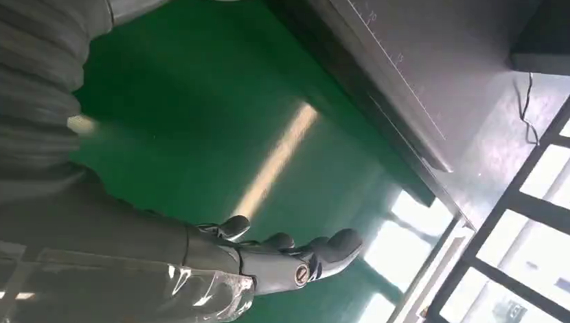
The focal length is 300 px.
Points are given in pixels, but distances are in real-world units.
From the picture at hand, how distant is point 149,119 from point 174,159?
41 millimetres

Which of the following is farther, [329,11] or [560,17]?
[560,17]

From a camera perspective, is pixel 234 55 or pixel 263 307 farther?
pixel 263 307

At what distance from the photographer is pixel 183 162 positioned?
266mm

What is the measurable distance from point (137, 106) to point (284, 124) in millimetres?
143

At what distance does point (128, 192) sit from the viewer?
0.248m

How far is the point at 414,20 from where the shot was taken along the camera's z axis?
0.835ft

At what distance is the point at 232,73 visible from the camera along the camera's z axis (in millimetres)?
265

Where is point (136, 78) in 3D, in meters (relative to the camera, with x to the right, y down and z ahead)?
(-0.112, -0.063, 0.223)

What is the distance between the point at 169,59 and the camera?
9.12 inches

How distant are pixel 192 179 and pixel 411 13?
241 millimetres

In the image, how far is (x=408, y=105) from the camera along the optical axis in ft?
0.968

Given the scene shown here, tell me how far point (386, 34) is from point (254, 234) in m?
0.245

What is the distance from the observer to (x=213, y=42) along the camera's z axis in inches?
9.68

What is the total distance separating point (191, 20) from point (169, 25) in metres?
0.017

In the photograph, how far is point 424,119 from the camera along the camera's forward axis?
0.317m

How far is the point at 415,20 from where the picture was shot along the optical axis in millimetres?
255

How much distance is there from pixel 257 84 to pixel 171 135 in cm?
9.2

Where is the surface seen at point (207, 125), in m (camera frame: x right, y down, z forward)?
(-0.070, -0.032, 0.268)

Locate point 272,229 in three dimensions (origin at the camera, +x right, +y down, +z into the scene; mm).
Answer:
(-15, 82, 357)
